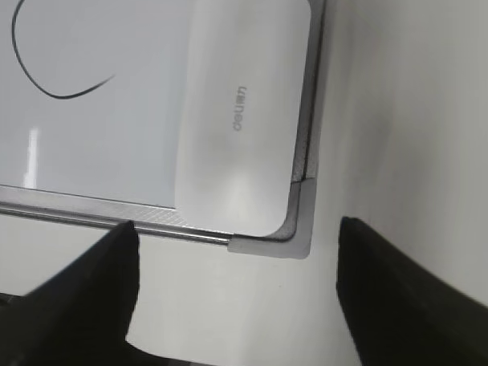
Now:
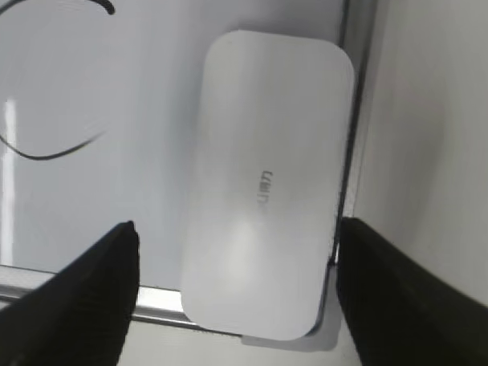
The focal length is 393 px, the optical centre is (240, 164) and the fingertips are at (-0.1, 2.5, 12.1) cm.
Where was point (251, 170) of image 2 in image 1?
[229, 86]
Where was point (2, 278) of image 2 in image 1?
[29, 199]
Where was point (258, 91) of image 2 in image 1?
[235, 21]
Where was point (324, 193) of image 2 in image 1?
[289, 104]
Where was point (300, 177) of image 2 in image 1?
[269, 91]
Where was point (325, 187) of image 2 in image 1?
[289, 99]
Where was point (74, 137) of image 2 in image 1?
[89, 80]
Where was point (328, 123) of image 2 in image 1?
[291, 47]
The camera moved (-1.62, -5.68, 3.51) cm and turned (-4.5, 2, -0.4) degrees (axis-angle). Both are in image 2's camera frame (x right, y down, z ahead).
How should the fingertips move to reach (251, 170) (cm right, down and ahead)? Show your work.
Same point in image 1: (229, 86)
Lens distortion: small
With the camera's turn undone = (229, 86) rotated by (4.5, -2, 0.4) degrees = (216, 53)
Disparity in y = 53 - 170 = -117 px
Pixels from centre = 53 - 164 = -111 px
Depth = (focal length * move down - pixels from centre * move ahead) / disparity = (393 * (-5.68) - (-111) * 3.51) / (-117) = (-2232.24 - (-389.61)) / (-117) = -1842.63 / (-117) = 15.7 cm
Right of the camera = (x - centre x) * depth / focal length = (251 - 240) * 15.7 / 393 = 0.4 cm
Down from the camera = (y - centre y) * depth / focal length = (170 - 164) * 15.7 / 393 = 0.2 cm
Offset = (right, down, depth) - fingertips = (0.4, 0.2, 15.7) - (-0.1, 2.5, 12.1) = (0.5, -2.3, 3.6) cm
Is that point where the fingertips would close? no
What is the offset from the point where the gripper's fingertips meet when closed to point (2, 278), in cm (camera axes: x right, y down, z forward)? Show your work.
Same point in image 1: (29, 199)
Lens distortion: small
With the camera's turn undone = (29, 199) rotated by (4.5, -2, 0.4) degrees = (12, 167)
Disparity in y = 167 - 278 = -111 px
Pixels from centre = 167 - 164 = 3 px
Depth = (focal length * move down - pixels from centre * move ahead) / disparity = (393 * (-5.68) - 3 * 3.51) / (-111) = (-2232.24 - 10.53) / (-111) = -2242.77 / (-111) = 20.2 cm
Right of the camera = (x - centre x) * depth / focal length = (2 - 240) * 20.2 / 393 = -12.2 cm
Down from the camera = (y - centre y) * depth / focal length = (278 - 164) * 20.2 / 393 = 5.9 cm
Offset = (right, down, depth) - fingertips = (-12.2, 5.9, 20.2) - (-0.1, 2.5, 12.1) = (-12.1, 3.4, 8.1) cm
Is that point where the fingertips would close? no
